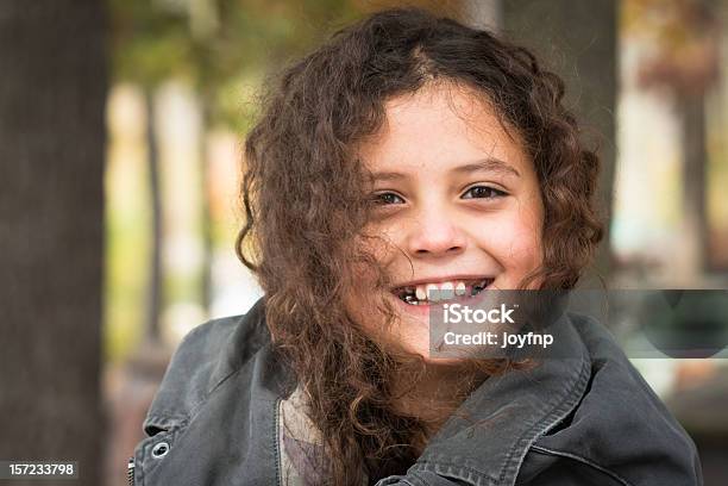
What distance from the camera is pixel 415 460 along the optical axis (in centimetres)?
209

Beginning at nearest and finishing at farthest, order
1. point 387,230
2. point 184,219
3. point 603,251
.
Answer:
point 387,230
point 603,251
point 184,219

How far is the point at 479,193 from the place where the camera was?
191 centimetres

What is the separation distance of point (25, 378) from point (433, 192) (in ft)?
7.73

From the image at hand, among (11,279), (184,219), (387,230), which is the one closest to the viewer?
(387,230)

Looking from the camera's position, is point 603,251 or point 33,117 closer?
point 603,251

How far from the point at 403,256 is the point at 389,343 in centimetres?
18

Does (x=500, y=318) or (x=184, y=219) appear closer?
(x=500, y=318)

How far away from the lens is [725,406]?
5.39 metres

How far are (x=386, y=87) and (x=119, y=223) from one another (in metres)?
15.5

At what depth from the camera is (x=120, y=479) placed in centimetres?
566

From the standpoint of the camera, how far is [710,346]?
2441 mm

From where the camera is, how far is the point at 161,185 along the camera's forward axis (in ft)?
35.7

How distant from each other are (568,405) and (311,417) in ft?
1.69

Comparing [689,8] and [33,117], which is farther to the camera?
[689,8]

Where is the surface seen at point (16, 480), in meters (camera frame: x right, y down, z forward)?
(-1.27, 0.87, 3.64)

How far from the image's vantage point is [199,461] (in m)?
1.97

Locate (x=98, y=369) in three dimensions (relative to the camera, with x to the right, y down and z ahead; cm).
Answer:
(-107, 51, 402)

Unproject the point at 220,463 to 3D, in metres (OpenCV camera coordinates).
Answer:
(-0.29, 0.44, 1.99)

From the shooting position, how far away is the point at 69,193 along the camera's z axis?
3.85 meters

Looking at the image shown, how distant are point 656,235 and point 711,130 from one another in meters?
1.79

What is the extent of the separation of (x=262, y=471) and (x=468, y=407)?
0.42 metres

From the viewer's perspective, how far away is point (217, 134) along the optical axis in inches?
431
